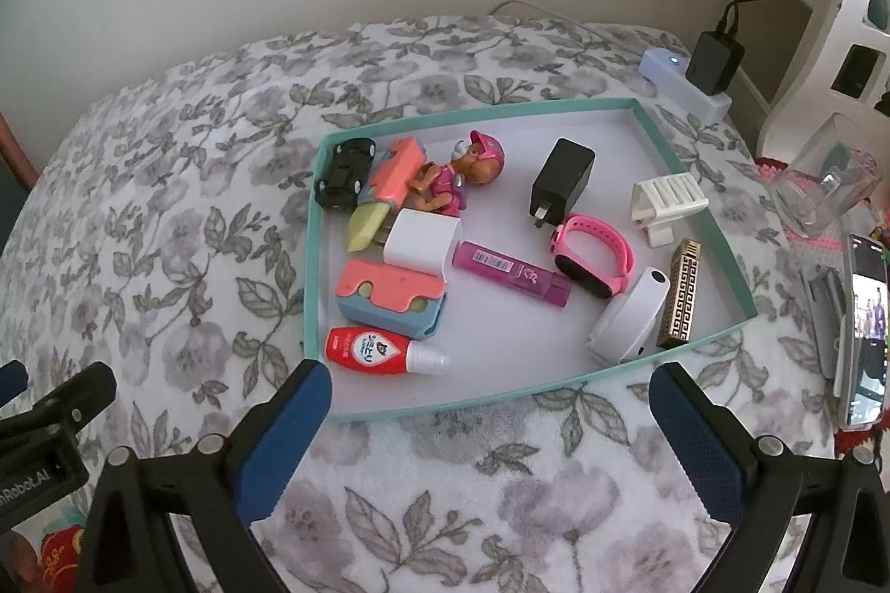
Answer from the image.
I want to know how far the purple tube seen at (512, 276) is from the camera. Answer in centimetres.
25.0 cm.
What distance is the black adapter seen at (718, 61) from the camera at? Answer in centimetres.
31.1 cm.
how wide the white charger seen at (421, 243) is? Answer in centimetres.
4.4 cm.
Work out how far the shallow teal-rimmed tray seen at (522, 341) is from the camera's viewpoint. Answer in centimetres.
23.8 cm.
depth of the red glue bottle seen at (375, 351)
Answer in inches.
8.4 in.
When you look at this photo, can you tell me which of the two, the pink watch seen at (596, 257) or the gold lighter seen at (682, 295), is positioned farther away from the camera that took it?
The pink watch.
